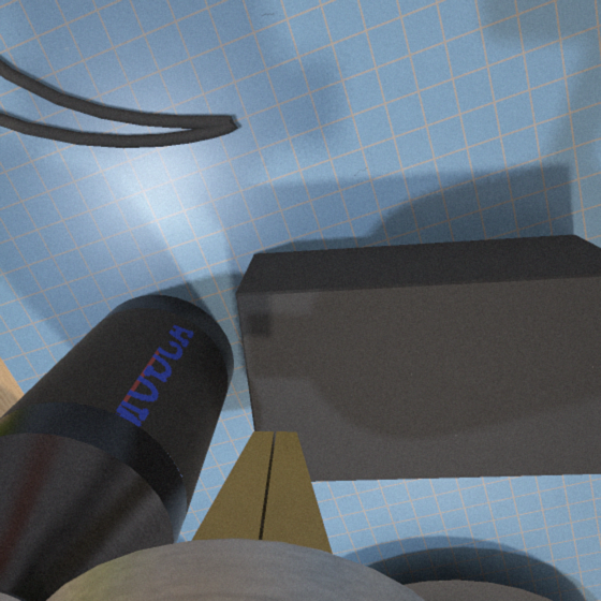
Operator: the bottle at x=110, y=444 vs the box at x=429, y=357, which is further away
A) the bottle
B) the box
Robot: B)
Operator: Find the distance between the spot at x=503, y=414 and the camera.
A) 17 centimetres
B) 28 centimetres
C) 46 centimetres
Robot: A)
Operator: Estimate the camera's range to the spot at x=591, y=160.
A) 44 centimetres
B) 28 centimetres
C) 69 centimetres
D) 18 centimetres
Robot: D)
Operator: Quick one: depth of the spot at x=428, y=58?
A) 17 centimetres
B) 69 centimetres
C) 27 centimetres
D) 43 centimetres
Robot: A)
